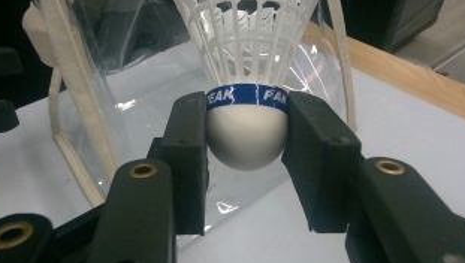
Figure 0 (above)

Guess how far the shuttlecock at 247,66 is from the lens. About 108 millimetres
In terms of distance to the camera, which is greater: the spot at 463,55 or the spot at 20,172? The spot at 463,55
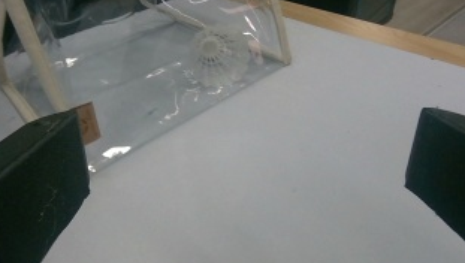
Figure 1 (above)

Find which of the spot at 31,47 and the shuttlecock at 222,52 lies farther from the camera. The shuttlecock at 222,52
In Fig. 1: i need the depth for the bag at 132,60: About 391 millimetres
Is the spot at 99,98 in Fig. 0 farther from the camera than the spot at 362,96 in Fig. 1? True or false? False
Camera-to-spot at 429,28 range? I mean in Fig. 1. About 2001 millimetres
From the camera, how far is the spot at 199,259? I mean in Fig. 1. About 196 millimetres
